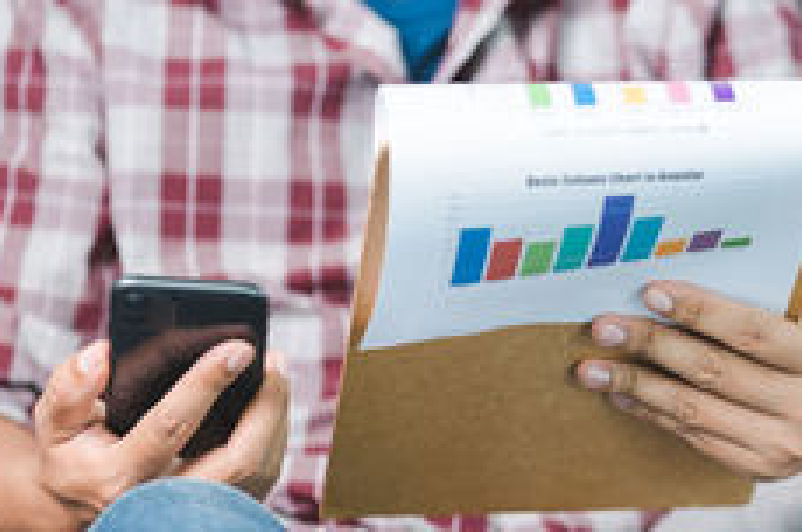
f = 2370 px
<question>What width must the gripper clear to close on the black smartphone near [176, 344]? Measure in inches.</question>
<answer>3.3</answer>
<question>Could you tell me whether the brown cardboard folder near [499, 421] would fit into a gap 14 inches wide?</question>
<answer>Yes.</answer>
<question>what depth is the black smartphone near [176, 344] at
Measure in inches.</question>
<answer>43.0</answer>
